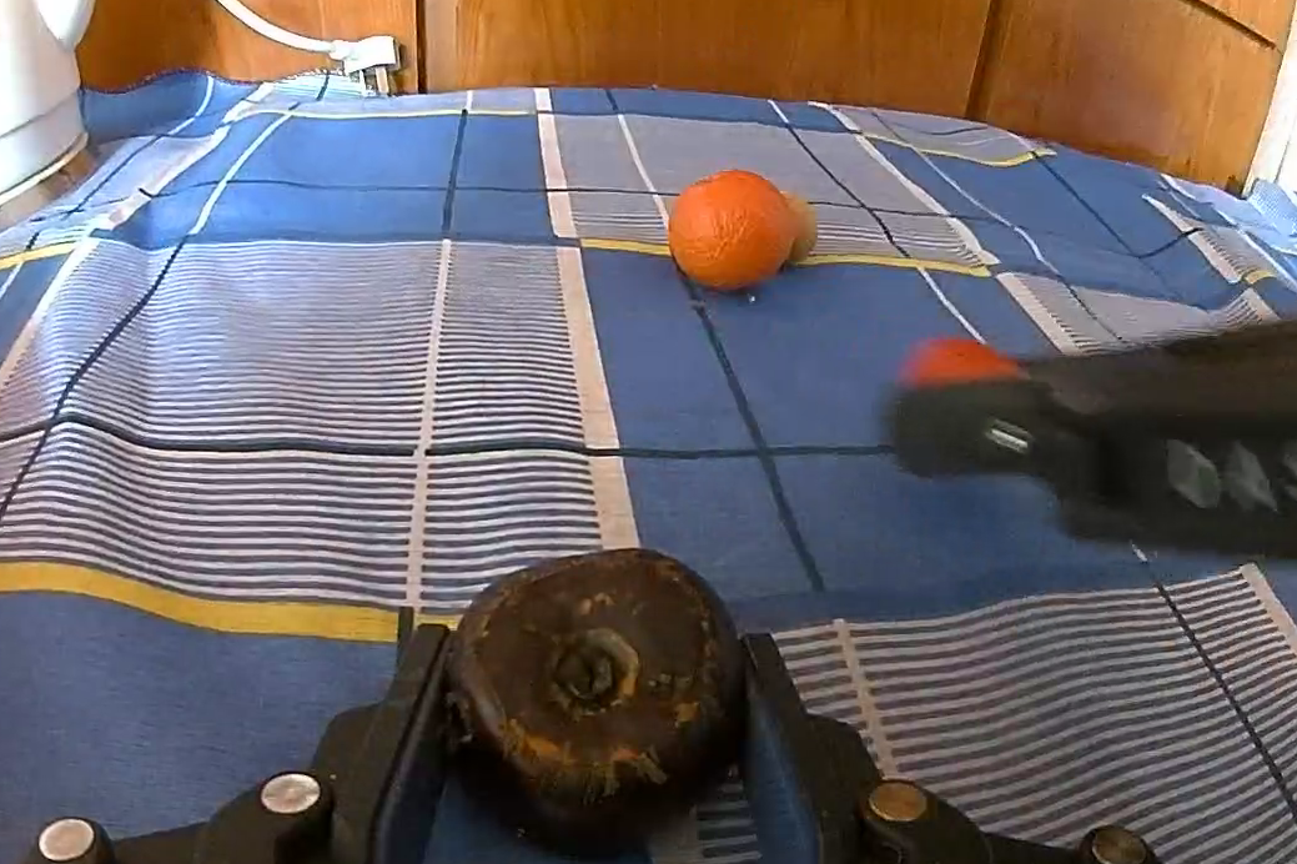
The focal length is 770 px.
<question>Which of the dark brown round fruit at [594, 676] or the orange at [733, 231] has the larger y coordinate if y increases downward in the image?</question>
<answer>The dark brown round fruit.</answer>
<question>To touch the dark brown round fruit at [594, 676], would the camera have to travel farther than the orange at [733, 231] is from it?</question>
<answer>No.</answer>
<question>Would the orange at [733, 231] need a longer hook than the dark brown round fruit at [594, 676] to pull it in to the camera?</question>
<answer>Yes.</answer>
